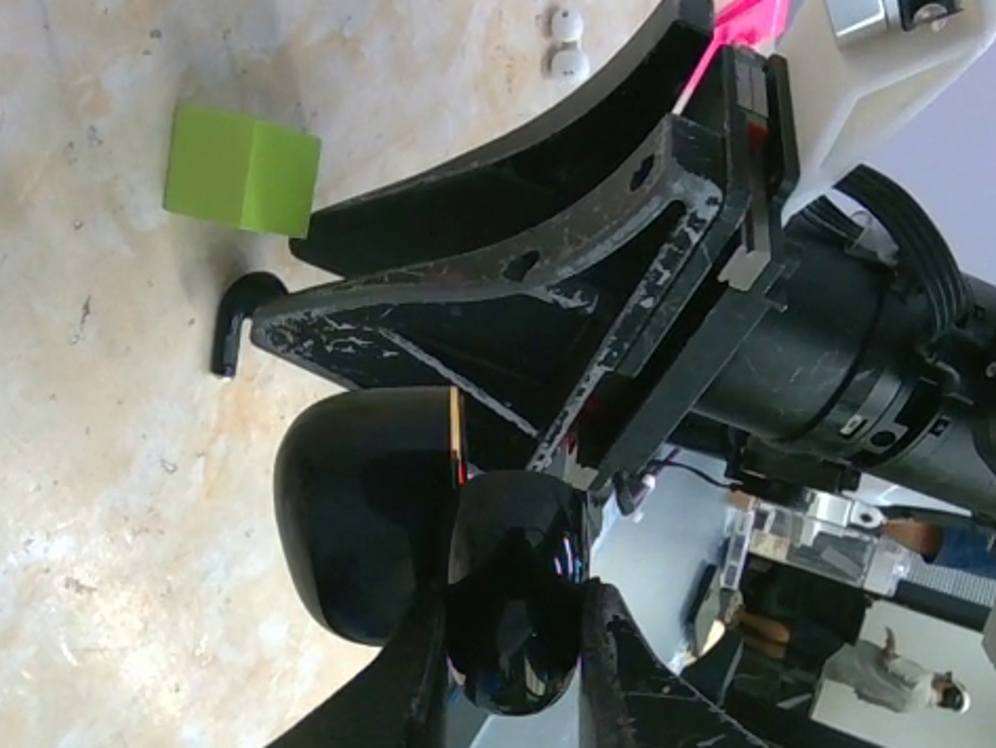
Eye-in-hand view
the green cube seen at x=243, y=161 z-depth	0.210 meters
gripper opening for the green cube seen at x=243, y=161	0.034 meters
